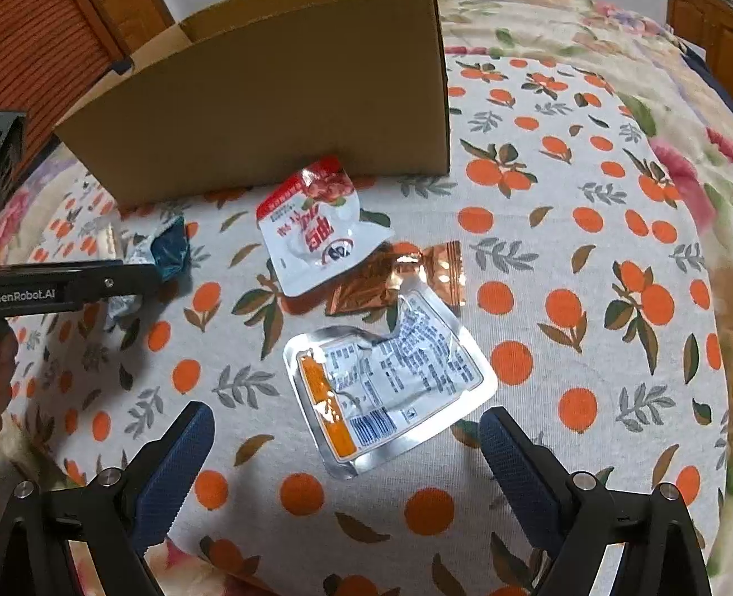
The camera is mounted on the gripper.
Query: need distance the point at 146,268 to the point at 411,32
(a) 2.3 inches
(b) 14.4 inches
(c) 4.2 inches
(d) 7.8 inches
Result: (d)
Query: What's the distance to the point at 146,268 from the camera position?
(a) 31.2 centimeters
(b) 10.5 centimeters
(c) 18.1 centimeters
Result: (c)
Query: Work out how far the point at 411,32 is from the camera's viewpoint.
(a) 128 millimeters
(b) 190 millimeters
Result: (a)
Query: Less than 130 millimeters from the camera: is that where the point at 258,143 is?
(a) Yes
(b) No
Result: (b)
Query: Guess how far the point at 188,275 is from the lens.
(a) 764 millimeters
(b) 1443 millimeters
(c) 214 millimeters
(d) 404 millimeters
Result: (c)
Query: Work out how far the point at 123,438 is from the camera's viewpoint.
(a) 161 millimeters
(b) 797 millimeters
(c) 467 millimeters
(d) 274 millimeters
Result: (a)
